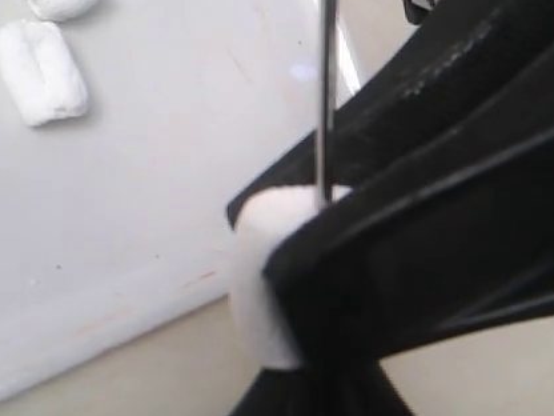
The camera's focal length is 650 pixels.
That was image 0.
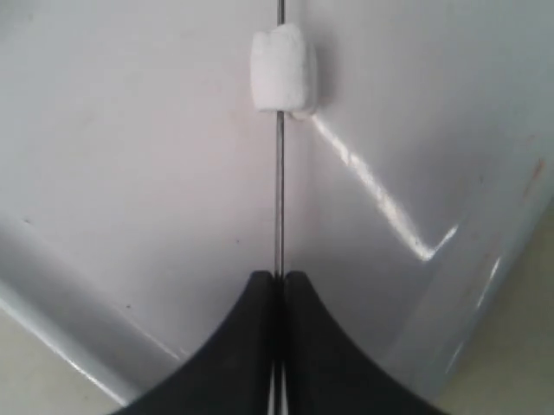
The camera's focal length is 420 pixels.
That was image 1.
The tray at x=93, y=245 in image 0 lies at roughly 0.19m from the camera.
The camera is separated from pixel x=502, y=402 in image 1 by 0.13m.
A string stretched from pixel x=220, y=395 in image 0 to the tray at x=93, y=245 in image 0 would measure 0.06m.
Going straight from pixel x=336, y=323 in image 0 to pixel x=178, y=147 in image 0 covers 0.14m.
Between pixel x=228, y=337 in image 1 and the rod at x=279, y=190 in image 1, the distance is 0.06m.
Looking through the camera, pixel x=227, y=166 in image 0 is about 0.22m away.
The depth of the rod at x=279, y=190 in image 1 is 0.13m.
